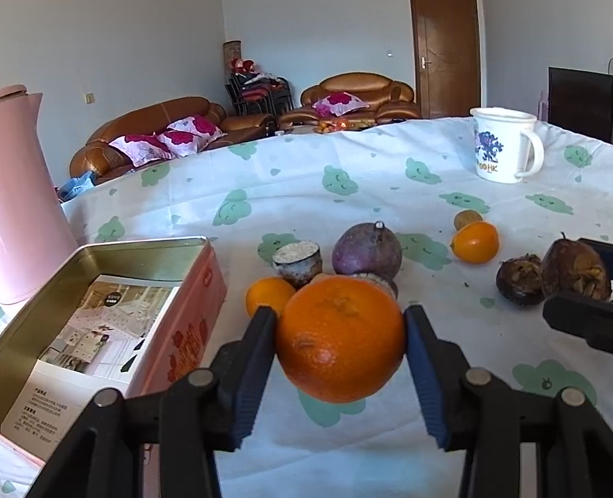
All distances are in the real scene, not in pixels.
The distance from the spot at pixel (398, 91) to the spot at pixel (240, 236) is 374.6 centimetres.
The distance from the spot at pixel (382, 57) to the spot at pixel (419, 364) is 440.8 centimetres.
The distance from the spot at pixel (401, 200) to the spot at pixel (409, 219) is 5.1 centimetres.
